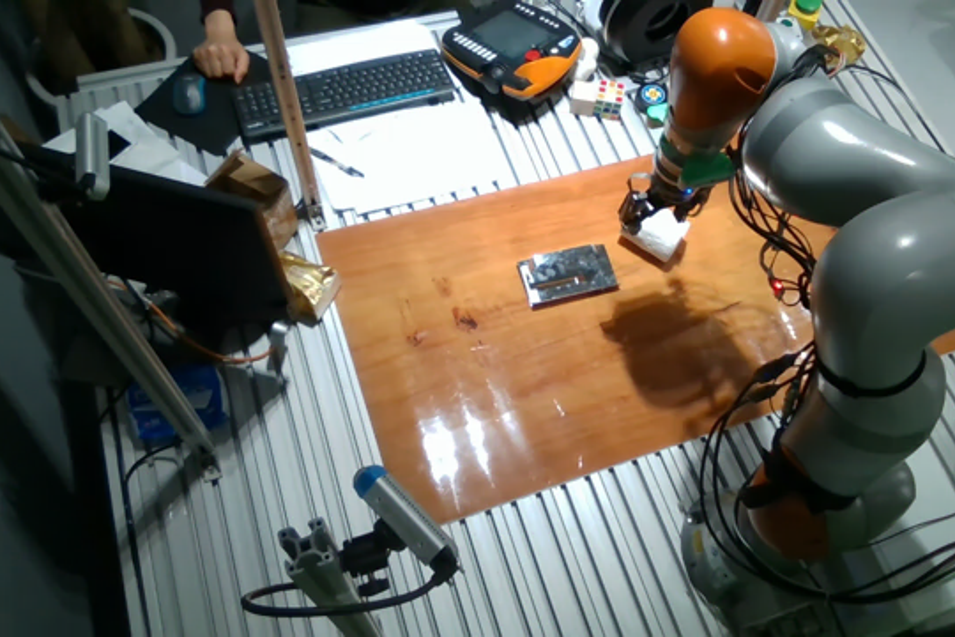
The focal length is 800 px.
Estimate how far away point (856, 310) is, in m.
0.719
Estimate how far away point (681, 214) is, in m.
1.341
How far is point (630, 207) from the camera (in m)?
1.250
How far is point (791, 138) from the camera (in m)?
0.842
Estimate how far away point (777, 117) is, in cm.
86.3
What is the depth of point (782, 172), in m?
0.849
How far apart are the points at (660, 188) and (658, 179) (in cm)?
1.5
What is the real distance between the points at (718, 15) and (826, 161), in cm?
25.8
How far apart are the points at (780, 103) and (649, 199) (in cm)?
38.9
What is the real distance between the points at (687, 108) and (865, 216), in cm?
35.6
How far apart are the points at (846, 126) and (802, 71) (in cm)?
19.3
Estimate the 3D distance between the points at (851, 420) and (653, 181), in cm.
51.4
